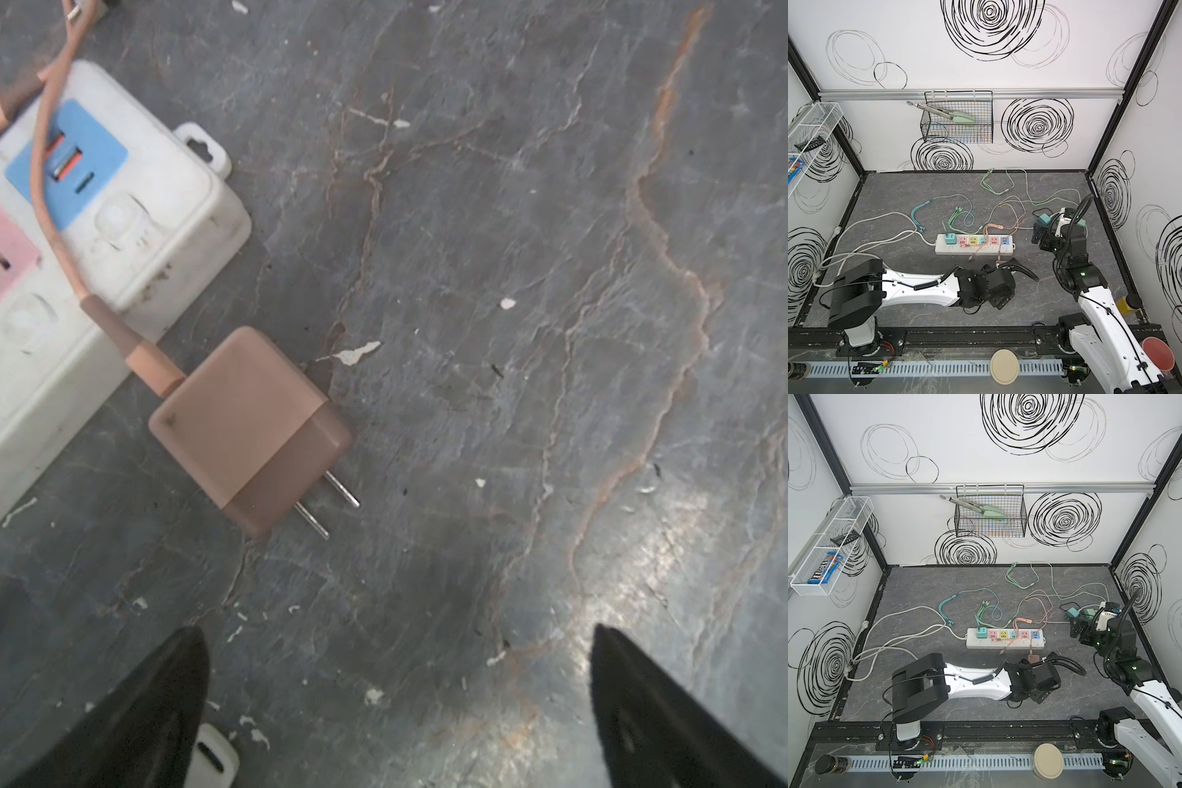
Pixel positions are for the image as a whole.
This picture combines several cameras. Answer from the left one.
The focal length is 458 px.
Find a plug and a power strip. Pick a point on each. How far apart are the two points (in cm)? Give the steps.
Plug: at (252, 430), depth ≈ 13.0 cm
Power strip: at (145, 253), depth ≈ 14.3 cm
Gap in the image plane ≈ 6.3 cm
Depth gap = 14.3 - 13.0 = 1.3 cm
Total distance = √(gap in the image plane² + depth gap²) = √(6.3² + 1.3²) = 6.4 cm
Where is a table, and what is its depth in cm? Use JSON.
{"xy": [740, 325], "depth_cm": 14.8}
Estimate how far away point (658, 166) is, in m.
0.160
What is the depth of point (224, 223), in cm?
15.4
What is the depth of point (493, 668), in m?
0.140
